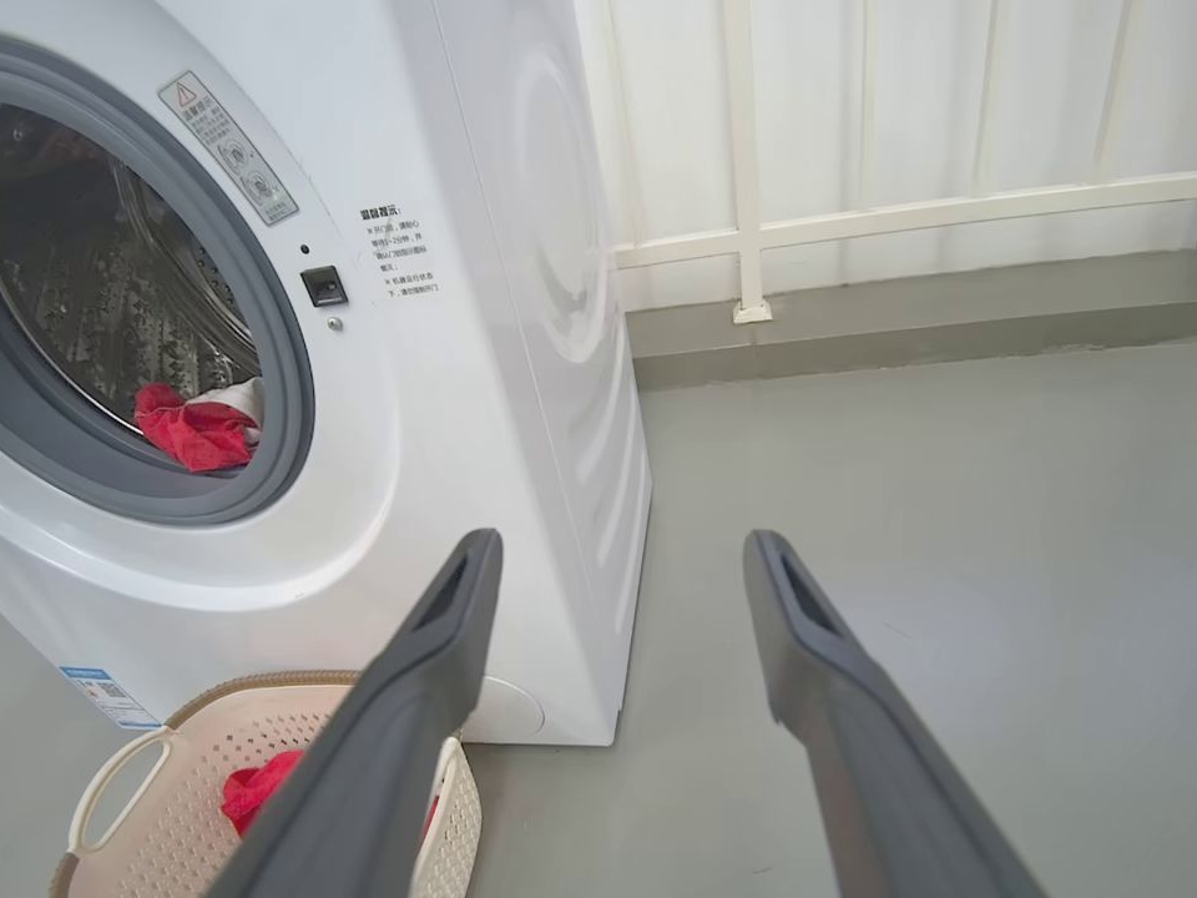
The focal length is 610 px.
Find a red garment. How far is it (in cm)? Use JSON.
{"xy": [201, 432], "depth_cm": 53.2}
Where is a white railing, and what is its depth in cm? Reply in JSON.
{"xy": [828, 226], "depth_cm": 115.6}
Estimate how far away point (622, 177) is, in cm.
118.6
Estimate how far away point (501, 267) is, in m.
0.370
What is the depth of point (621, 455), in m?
0.716
